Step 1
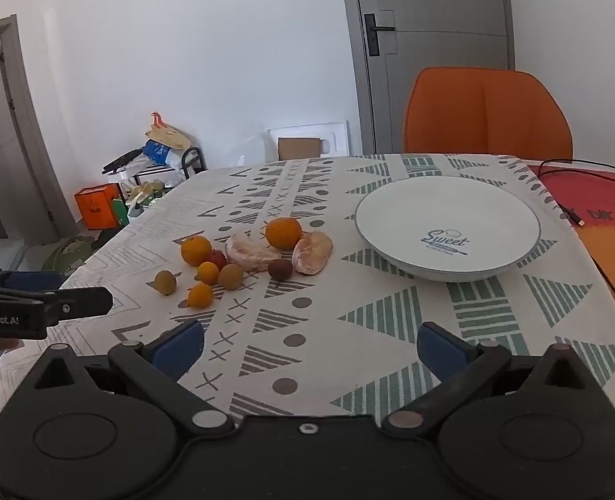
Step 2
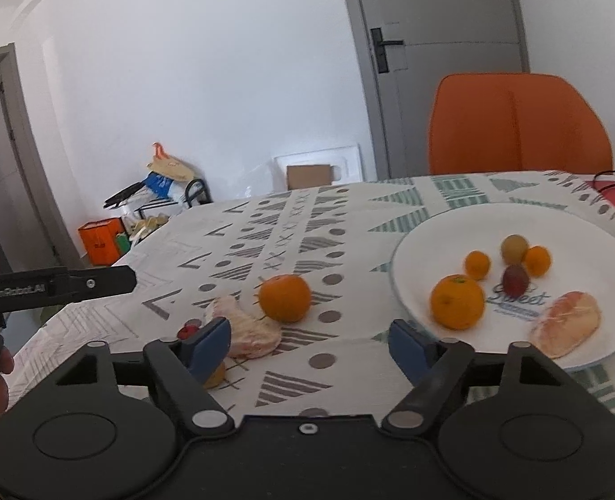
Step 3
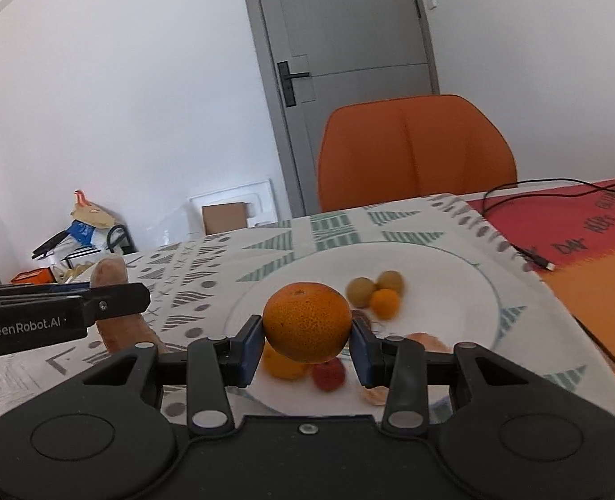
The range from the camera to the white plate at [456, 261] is 10.3 inches.
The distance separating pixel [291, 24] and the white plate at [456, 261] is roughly 61.2 inches.
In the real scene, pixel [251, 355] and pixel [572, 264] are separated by 13.6 inches, point to point.
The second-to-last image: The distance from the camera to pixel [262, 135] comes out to 66.7 inches.
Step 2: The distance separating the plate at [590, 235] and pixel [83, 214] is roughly 114.0 inches.
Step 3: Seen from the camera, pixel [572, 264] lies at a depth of 10.8 inches.
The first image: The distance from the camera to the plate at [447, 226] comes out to 14.5 inches.
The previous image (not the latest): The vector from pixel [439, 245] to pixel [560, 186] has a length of 10.4 inches.
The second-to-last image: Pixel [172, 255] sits 16.7 inches from the camera.
